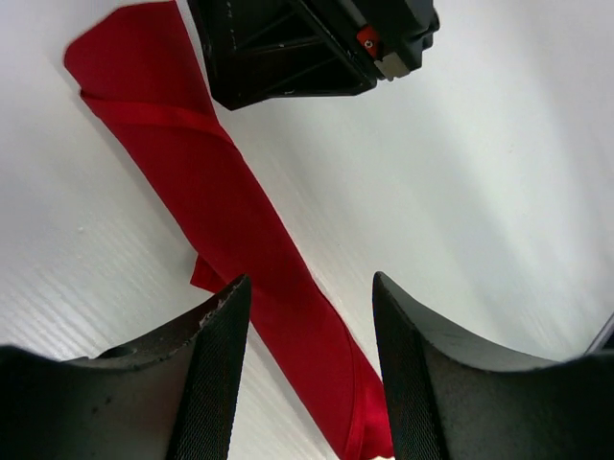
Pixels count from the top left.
Question: From the camera's point of view, is the napkin located at (241,241) or the surface at (357,228) farther away?
[a] the napkin located at (241,241)
[b] the surface at (357,228)
Answer: [b] the surface at (357,228)

Question: From the camera's point of view, is the surface at (355,445) or the surface at (146,446) farther away?
[a] the surface at (355,445)
[b] the surface at (146,446)
Answer: [a] the surface at (355,445)

Question: From the camera's point of view, is the surface at (203,40) or the surface at (132,351) farther away?
[a] the surface at (203,40)
[b] the surface at (132,351)
Answer: [a] the surface at (203,40)

Question: From the camera's point of view, is the surface at (269,253) or the surface at (269,53) farther away?
[a] the surface at (269,253)
[b] the surface at (269,53)
Answer: [a] the surface at (269,253)

Question: How far is the surface at (132,351) to the napkin located at (241,241)?
[a] 54.1 centimetres
[b] 11.6 centimetres
[c] 25.0 centimetres
Answer: [b] 11.6 centimetres

